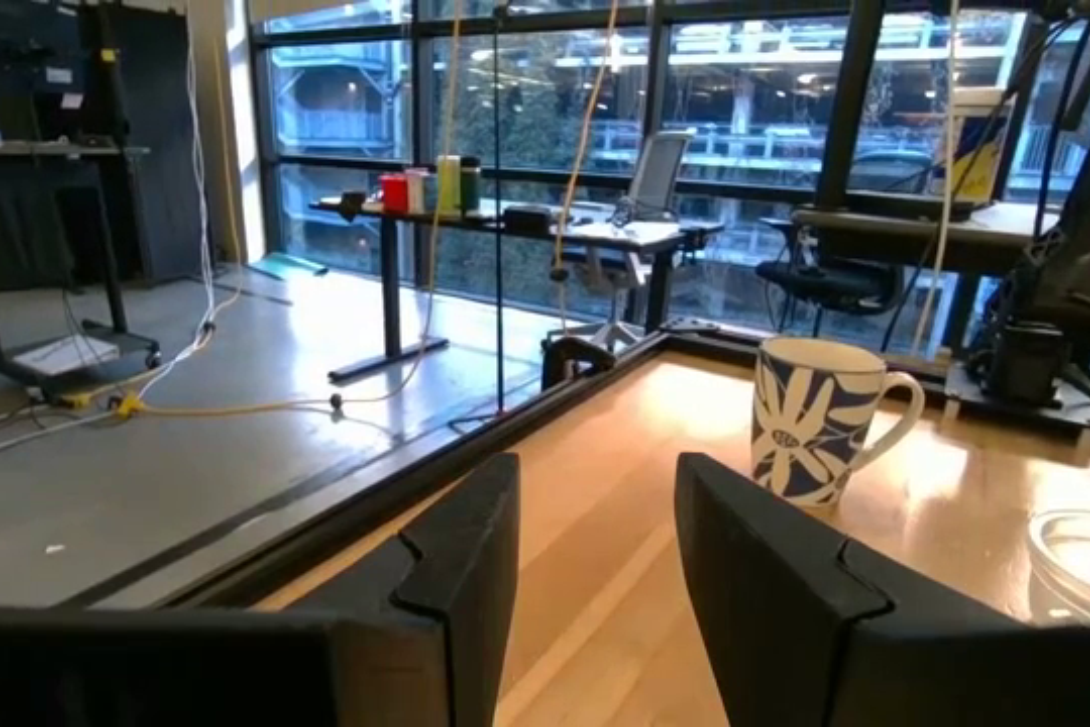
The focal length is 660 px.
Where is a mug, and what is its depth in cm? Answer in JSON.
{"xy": [826, 380], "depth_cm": 43.7}
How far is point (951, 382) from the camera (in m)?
0.674
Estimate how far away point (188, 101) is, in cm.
412.7
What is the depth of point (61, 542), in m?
1.750
